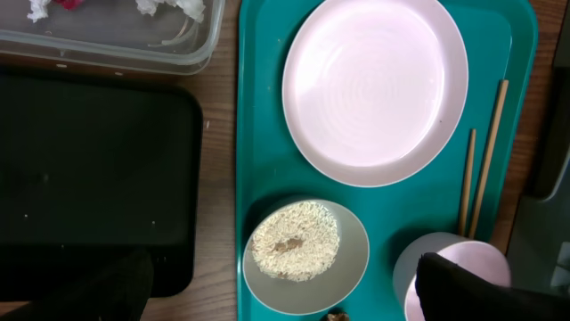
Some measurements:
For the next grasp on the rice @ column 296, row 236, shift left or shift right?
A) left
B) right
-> B) right
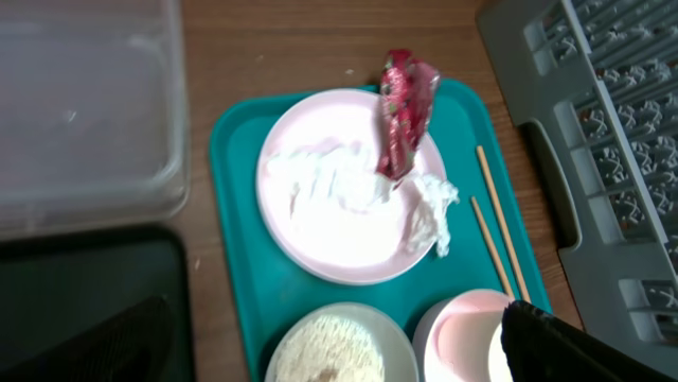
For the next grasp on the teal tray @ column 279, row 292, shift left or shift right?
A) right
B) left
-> B) left
